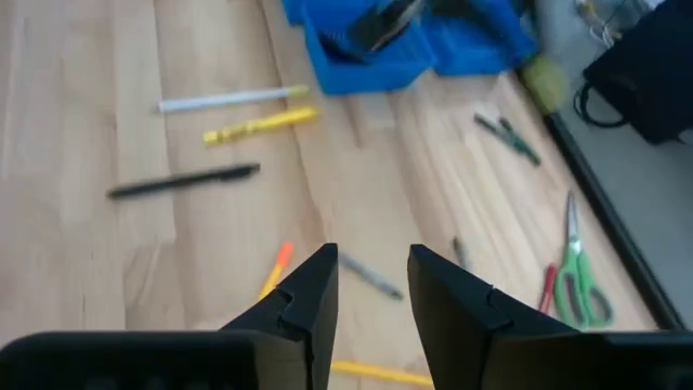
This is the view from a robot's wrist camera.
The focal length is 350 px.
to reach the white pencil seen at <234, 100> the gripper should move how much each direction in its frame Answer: left: 13.9cm; up: 1.9cm; forward: 32.7cm
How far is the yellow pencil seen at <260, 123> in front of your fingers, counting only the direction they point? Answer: 30.8cm
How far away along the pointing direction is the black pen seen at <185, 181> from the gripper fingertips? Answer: 23.9cm
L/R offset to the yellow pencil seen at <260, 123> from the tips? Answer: left: 10.6cm
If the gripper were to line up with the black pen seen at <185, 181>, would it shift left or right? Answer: left
